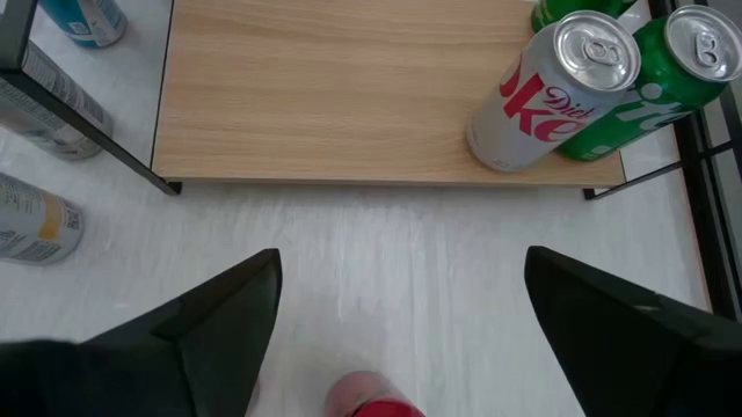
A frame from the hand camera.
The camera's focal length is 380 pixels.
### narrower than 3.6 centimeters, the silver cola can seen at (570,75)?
no

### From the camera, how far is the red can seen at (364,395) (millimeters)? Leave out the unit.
223

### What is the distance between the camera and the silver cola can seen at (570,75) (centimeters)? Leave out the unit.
20.8

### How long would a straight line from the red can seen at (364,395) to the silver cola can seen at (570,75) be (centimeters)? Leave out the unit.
21.9

